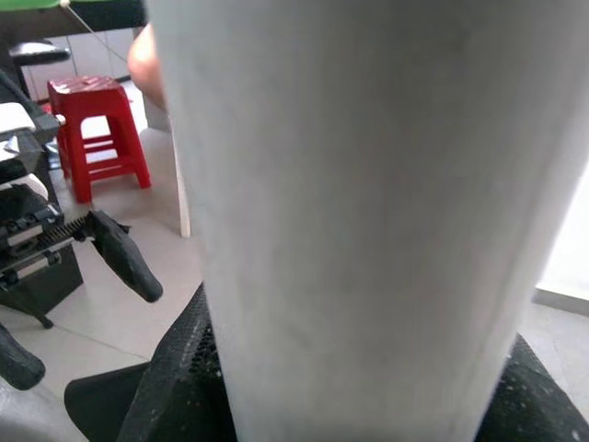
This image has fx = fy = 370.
1. If I'm looking through this camera, how far away is the tube at (x=358, y=211)? I need it in cm. A rough figure will do. Return JSON.
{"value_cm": 5}
2. Please give distance of the tube at (x=358, y=211) from point (x=480, y=282). I need it in cm. A rough figure will do. Return JSON.
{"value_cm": 2}
3. Quick one: depth of point (x=276, y=47)? I need it in cm. A rough figure will do. Return JSON.
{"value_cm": 4}
4. Compute the depth of point (x=499, y=278) in camera coordinates. I need it in cm. A rough figure will do. Return JSON.
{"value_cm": 5}
